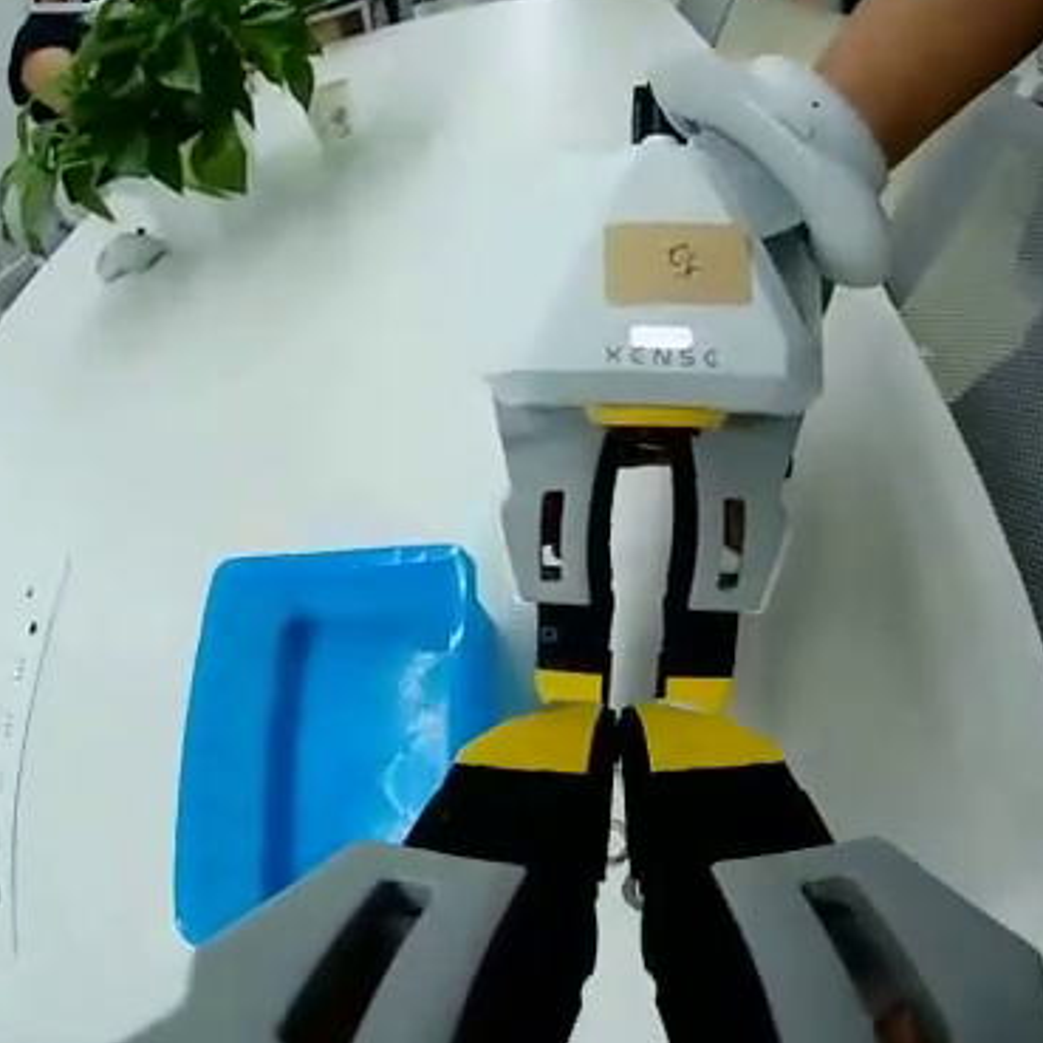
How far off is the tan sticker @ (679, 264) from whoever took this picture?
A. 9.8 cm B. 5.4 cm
A. 9.8 cm
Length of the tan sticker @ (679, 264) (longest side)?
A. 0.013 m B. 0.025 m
B. 0.025 m
